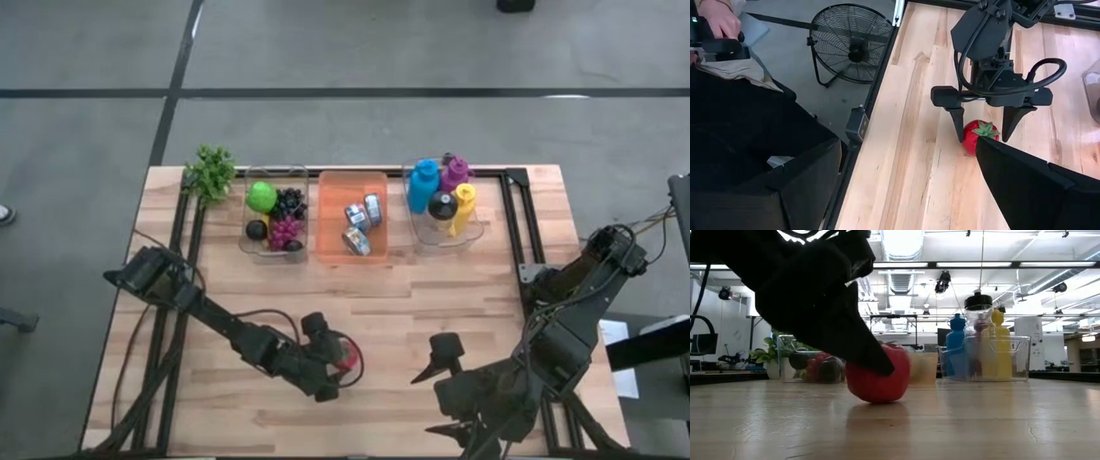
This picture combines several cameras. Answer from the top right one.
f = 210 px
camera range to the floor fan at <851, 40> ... 1.17 m
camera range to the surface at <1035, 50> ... 0.52 m
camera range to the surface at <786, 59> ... 1.59 m
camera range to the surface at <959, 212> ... 0.35 m
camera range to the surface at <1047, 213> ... 0.06 m
